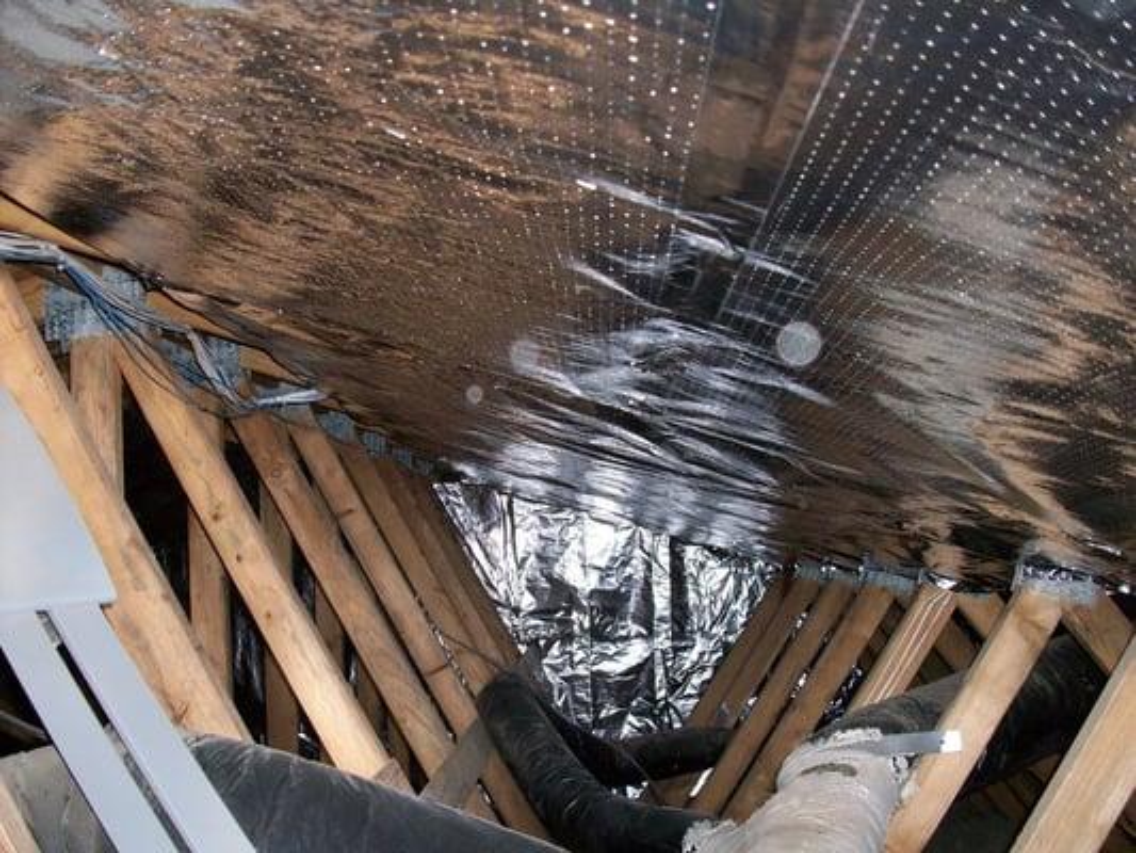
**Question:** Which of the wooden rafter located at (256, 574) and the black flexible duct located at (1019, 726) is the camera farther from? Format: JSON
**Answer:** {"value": "black flexible duct"}

